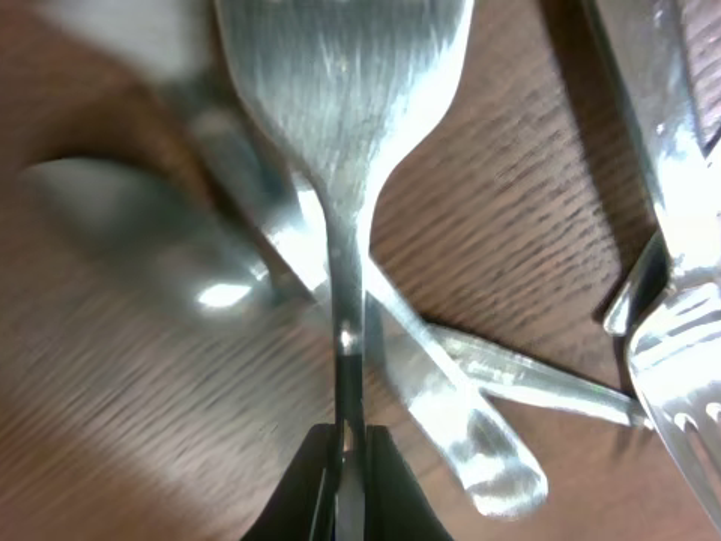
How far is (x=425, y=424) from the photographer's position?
10.9cm

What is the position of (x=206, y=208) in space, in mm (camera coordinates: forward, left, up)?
(82, 26, 11)

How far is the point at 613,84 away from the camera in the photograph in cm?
7.6

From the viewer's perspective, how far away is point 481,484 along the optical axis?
4.79 inches

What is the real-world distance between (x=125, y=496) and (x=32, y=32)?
10.7 centimetres

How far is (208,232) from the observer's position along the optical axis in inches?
3.32

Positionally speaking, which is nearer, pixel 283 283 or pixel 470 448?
pixel 283 283

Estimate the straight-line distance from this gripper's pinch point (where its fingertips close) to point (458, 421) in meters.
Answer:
0.03

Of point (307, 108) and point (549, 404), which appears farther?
point (549, 404)

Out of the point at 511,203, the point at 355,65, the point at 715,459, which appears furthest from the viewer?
the point at 715,459

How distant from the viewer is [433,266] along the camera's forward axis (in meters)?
0.09

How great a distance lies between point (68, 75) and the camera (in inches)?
2.75

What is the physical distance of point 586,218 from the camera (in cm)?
8.8

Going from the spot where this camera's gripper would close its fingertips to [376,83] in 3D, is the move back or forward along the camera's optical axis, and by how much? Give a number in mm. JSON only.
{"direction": "back", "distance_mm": 30}

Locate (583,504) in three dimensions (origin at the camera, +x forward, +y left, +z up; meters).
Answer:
(0.133, -0.060, -0.063)

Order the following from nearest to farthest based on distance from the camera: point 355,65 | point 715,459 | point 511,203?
point 355,65 → point 511,203 → point 715,459

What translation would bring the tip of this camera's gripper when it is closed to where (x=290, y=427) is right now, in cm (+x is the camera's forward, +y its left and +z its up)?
(1.6, 1.3, -0.1)

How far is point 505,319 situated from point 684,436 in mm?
48

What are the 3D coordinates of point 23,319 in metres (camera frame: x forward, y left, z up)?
(0.092, 0.065, -0.009)

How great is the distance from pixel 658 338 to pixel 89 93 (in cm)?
11.3

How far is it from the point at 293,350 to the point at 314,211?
3.2 cm

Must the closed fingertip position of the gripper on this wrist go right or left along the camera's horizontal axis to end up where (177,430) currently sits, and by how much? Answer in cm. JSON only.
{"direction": "left", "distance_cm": 3.9}

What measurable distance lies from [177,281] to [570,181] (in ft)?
0.24

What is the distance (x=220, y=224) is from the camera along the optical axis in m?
0.08

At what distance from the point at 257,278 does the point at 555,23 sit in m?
0.06

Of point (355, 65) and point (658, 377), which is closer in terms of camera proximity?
point (355, 65)

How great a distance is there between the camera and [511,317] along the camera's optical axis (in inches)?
3.88
